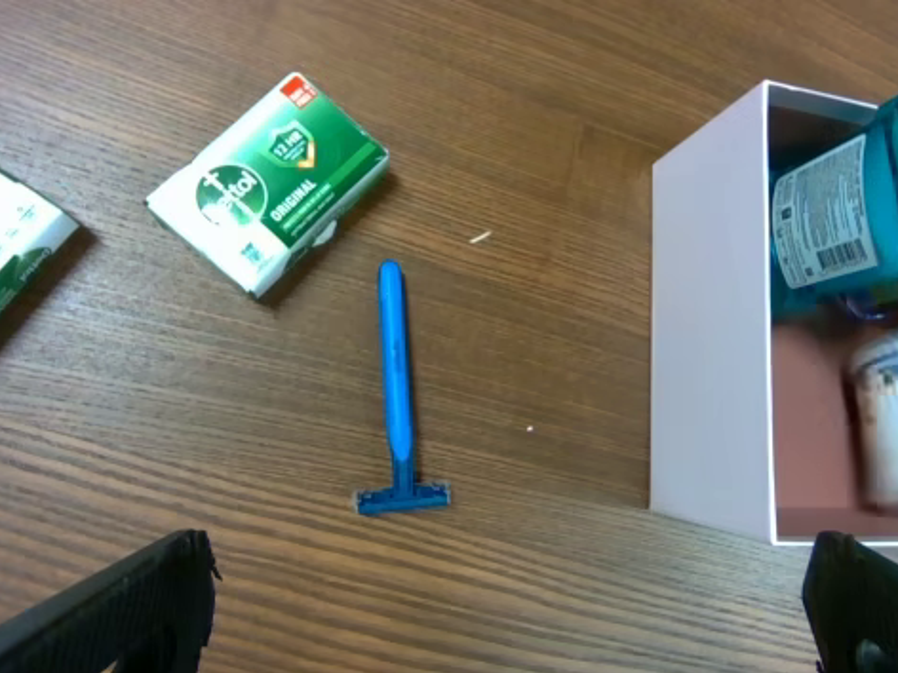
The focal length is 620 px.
Query: From end to end, how long is the green soap box?
Result: Roughly 87 mm
Query: Estimate the camera's range to the green soap box.
Result: Roughly 256 mm
Query: Depth estimate for the blue razor, please.
Result: Roughly 275 mm
Query: From this vantage point, how far off is the teal bottle?
Result: Roughly 255 mm
